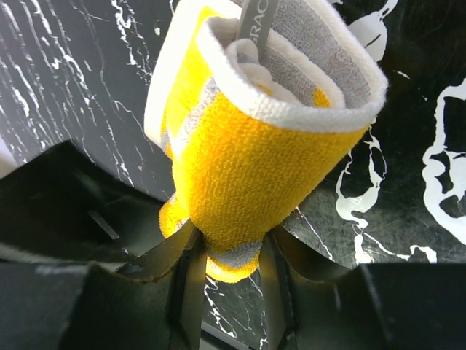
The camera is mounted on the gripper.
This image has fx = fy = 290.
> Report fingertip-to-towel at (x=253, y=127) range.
around 8 cm
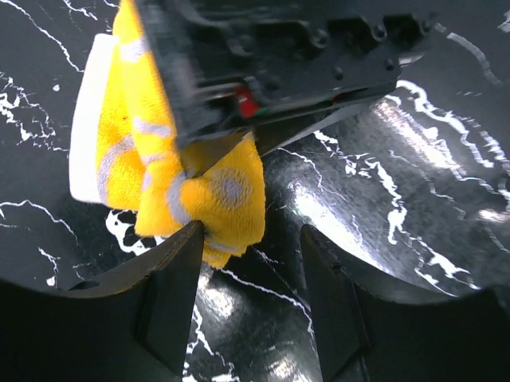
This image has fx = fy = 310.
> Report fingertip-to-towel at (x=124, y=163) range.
around 9 cm
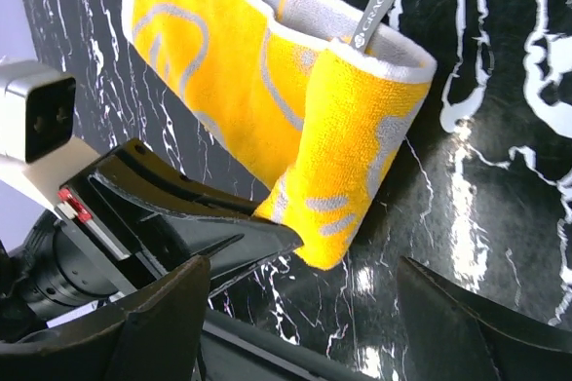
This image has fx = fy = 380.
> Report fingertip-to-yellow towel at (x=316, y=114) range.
around 8 cm
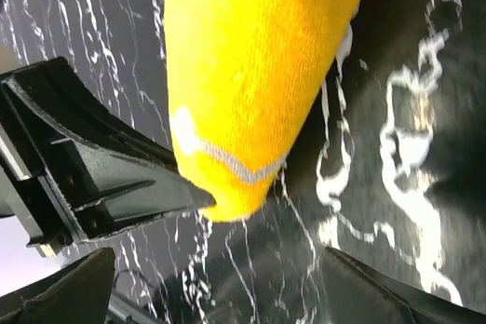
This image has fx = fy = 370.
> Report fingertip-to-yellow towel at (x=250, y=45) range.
around 8 cm
